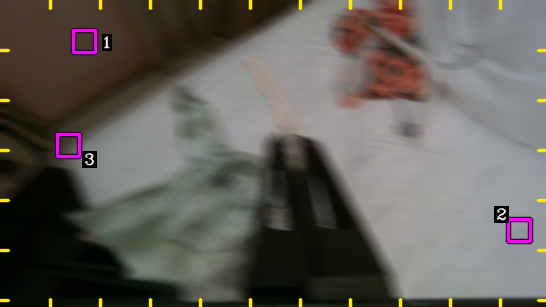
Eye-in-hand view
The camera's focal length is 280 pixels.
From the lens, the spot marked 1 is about 1.48 meters away.
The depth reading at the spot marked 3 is 1.55 meters.
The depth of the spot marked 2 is 0.68 meters.
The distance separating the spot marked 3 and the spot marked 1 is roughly 0.59 meters.
